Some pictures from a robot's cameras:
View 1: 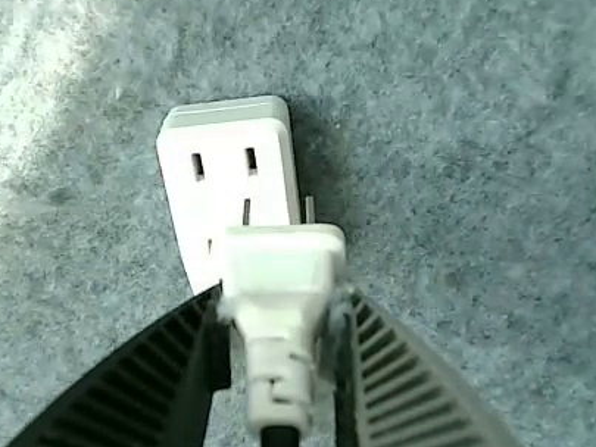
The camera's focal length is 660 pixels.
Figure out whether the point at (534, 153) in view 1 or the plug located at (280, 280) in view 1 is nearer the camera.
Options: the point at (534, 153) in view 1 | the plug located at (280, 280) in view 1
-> the plug located at (280, 280) in view 1
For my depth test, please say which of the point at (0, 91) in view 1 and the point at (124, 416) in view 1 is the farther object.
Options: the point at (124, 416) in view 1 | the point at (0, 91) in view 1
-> the point at (0, 91) in view 1
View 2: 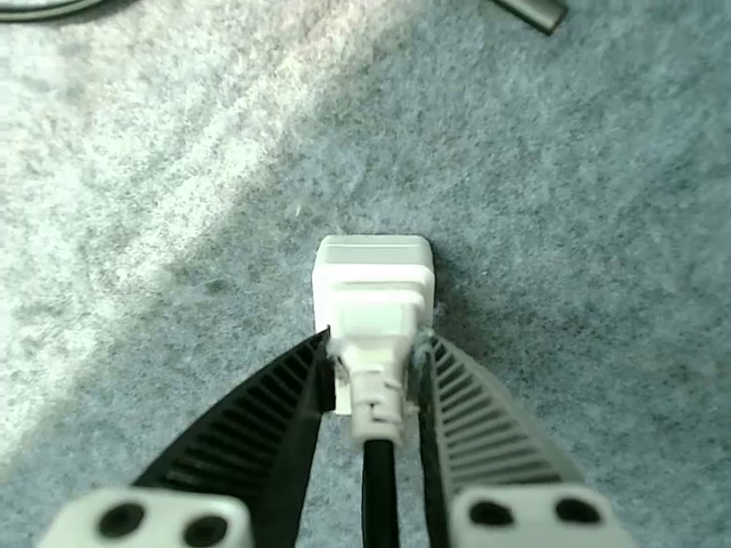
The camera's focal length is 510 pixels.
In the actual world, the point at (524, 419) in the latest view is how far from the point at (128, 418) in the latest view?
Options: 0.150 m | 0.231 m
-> 0.150 m
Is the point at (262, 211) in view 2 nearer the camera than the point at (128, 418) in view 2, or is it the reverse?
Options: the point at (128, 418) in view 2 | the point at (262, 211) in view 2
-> the point at (262, 211) in view 2
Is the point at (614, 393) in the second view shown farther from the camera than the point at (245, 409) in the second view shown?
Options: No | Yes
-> Yes
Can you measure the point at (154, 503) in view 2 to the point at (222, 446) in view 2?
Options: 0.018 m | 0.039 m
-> 0.018 m
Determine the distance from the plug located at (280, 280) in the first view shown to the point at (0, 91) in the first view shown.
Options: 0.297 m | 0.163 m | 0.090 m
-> 0.090 m
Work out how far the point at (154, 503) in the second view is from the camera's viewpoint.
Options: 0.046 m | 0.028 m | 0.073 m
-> 0.073 m
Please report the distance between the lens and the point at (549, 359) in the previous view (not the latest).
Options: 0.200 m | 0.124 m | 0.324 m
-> 0.200 m
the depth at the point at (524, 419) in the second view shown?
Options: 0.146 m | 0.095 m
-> 0.095 m
